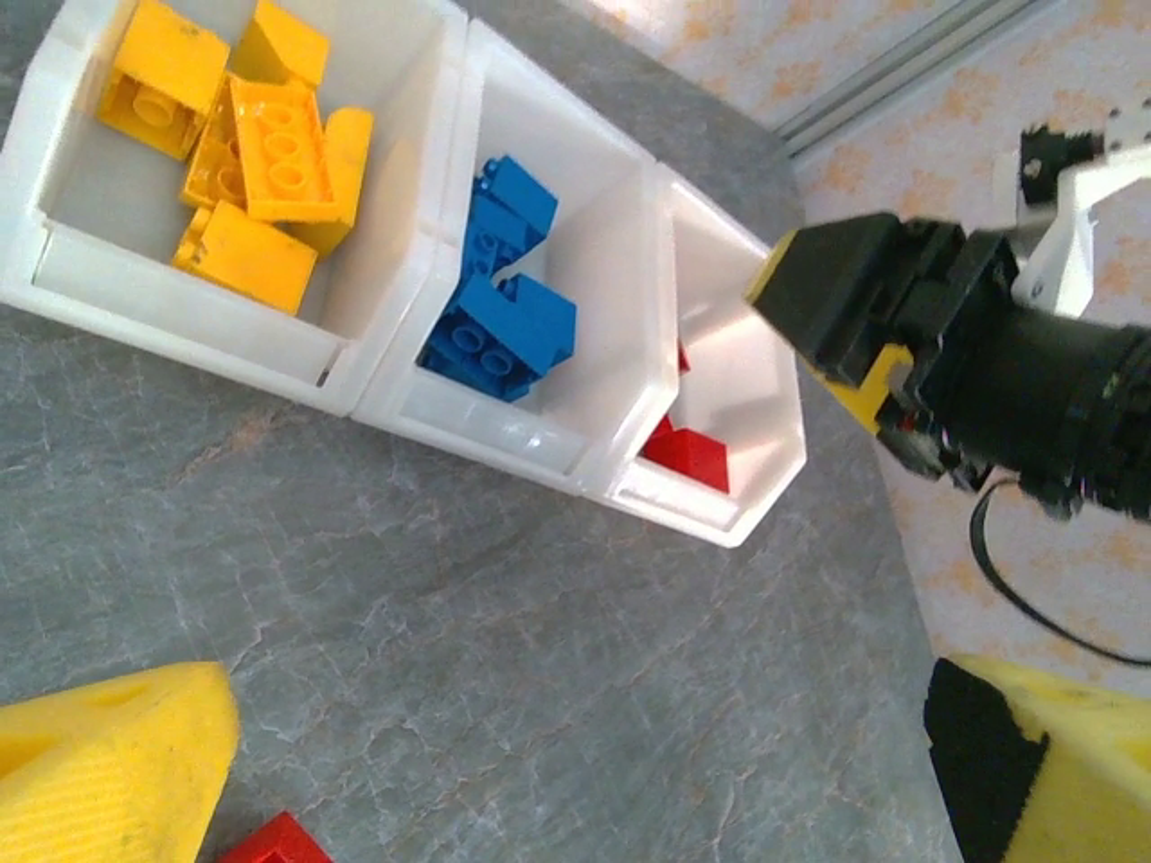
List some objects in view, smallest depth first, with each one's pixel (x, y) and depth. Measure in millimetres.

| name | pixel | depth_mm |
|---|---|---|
| yellow toy brick | [223, 245] | 250 |
| yellow toy brick | [162, 85] | 252 |
| white plastic bin | [92, 218] | 253 |
| yellow toy brick | [214, 169] | 271 |
| yellow toy brick | [279, 128] | 275 |
| yellow toy brick | [277, 47] | 291 |
| blue toy brick | [484, 342] | 296 |
| yellow toy brick | [347, 132] | 300 |
| blue toy brick | [509, 231] | 351 |
| blue toy brick | [549, 311] | 352 |
| blue toy brick | [504, 180] | 361 |
| white plastic bin | [608, 249] | 373 |
| red toy brick | [695, 455] | 401 |
| white plastic bin | [740, 389] | 432 |

